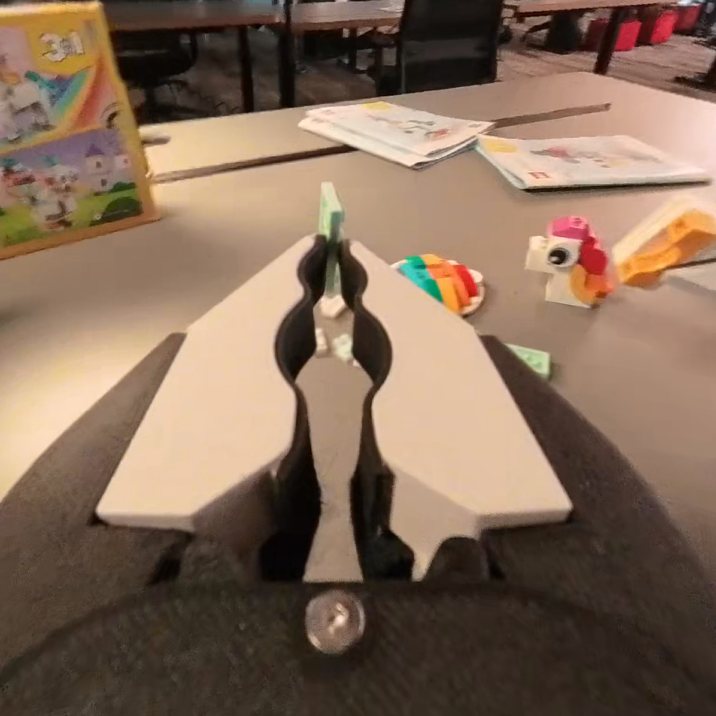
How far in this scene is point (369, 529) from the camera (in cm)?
18.6

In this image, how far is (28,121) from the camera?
27.0 cm

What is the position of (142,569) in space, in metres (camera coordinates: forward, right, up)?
(0.061, -0.026, -0.025)

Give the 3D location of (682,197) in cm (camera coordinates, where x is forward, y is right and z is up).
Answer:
(15.8, 10.7, 5.5)

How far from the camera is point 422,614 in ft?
0.181

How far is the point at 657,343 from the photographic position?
26.4 cm

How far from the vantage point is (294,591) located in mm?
57

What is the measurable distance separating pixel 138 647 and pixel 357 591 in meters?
0.023

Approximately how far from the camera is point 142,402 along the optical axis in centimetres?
8.1

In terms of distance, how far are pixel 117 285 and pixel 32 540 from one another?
265 millimetres

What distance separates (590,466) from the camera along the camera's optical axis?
7.5cm

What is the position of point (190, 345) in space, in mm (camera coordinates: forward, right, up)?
(92, -33, 3)

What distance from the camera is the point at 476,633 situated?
5.4cm

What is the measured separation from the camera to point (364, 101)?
59.6 cm
